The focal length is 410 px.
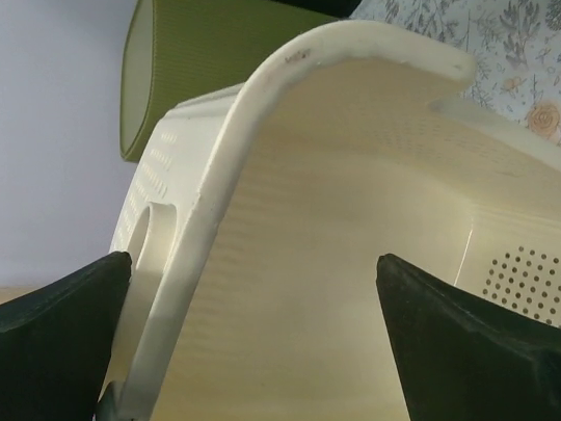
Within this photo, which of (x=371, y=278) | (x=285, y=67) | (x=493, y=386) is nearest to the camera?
(x=493, y=386)

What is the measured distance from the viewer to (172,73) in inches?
16.29

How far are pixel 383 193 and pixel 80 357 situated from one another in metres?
0.186

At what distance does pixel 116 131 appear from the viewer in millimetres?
613

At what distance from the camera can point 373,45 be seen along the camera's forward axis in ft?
0.341

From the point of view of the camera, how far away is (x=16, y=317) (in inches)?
3.27

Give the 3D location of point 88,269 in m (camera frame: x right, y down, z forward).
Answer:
(-0.058, 0.018, 0.119)

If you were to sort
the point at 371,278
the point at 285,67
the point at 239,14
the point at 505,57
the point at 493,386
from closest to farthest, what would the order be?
the point at 493,386
the point at 285,67
the point at 371,278
the point at 505,57
the point at 239,14

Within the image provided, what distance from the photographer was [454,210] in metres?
0.260

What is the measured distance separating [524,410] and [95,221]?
0.635 m

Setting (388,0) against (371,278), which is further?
(388,0)

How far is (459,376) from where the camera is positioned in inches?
3.56

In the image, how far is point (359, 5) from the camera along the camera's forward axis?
1.942 ft

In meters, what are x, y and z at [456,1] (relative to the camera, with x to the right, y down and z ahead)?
(0.197, -0.234, 0.456)

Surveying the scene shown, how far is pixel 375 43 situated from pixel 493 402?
8.5cm

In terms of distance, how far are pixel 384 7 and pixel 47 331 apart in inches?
23.05

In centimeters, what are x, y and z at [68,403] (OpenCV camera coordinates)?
(-5.3, 4.8, 9.8)

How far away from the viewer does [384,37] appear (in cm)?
10.4

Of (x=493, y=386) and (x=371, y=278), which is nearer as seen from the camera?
(x=493, y=386)

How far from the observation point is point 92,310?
0.112 m

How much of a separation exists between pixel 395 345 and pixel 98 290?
94mm

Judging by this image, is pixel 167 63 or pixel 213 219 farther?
pixel 167 63

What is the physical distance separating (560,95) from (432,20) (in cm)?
18.4
